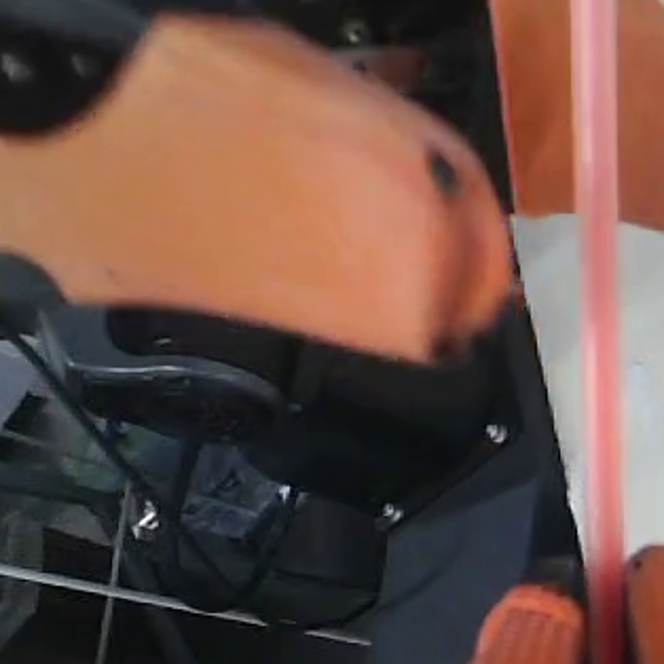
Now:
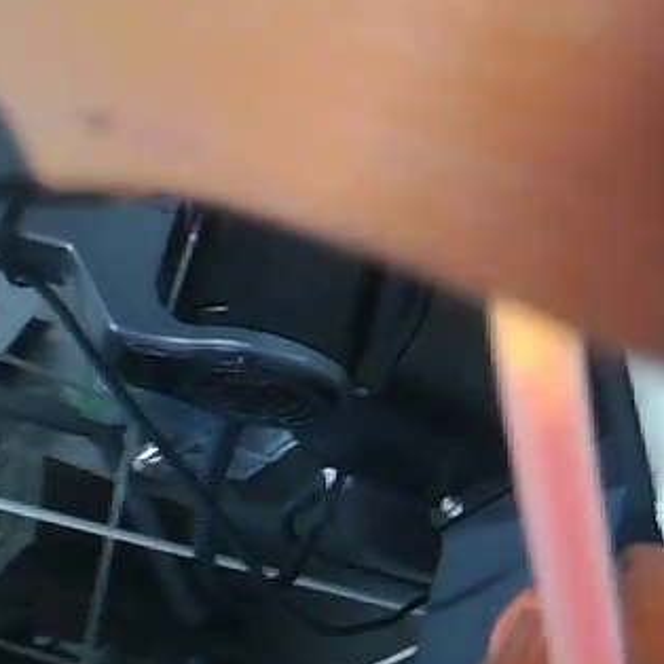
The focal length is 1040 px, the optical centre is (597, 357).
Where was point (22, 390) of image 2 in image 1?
[21, 464]
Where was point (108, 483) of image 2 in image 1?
[108, 549]
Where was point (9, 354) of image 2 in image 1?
[6, 428]
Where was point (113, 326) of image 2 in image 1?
[71, 363]
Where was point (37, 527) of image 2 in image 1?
[38, 594]
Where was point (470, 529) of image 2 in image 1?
[410, 531]
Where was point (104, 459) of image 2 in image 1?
[103, 528]
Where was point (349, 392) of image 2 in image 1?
[284, 408]
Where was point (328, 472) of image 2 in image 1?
[284, 490]
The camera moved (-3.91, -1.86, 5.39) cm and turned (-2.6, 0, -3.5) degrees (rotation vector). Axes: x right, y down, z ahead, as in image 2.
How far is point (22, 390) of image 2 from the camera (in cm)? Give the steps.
Match in image 1: (21, 464)
Lens distortion: too large to triangulate
Depth ~ 255.7 cm
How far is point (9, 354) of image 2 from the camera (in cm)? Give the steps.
Match in image 1: (6, 428)
Lens distortion: small
With the camera's turn undone = (6, 428) rotated by (2.6, 0, 3.5) degrees = (5, 345)
Shift in y = 345 - 354 = -9 px, too small to triangulate
Depth ~ 269.0 cm
